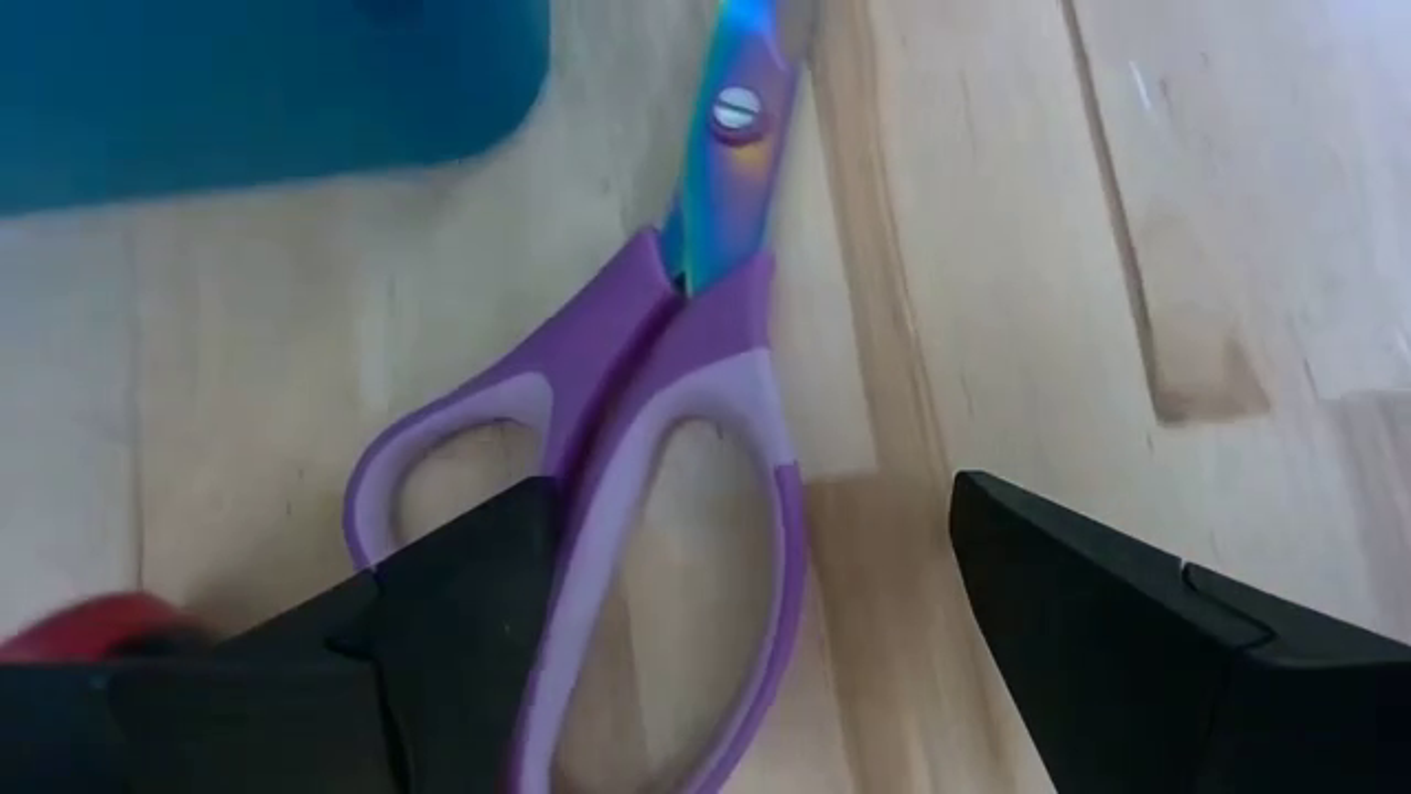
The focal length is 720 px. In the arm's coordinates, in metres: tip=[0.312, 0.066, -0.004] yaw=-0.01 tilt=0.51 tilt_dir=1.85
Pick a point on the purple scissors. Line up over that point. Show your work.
Purple scissors: at (649, 356)
Where the gripper would land: (771, 513)
Offset right in the picture: about -0.018 m
Offset up in the picture: about 0.024 m
Picture right, in the arm's axes = (cos(yaw), sin(yaw)) = (cos(-0.01), sin(-0.01)) = (1.000, -0.010)
Picture up, in the arm's axes = (-sin(yaw), cos(yaw)) = (0.010, 1.000)
Move = offset right * picture right + offset up * picture up = -0.018 * (1.000, -0.010) + 0.024 * (0.010, 1.000) = (-0.018, 0.024) m
Goal = tip + move = (0.312, 0.066) + (-0.018, 0.024) = (0.294, 0.090) m
Length of the move = sqrt((-0.018)^2 + 0.024^2) = 0.030 m
Lined up to begin with (within 0.02 m)? 0.030 >= 0.02, so no
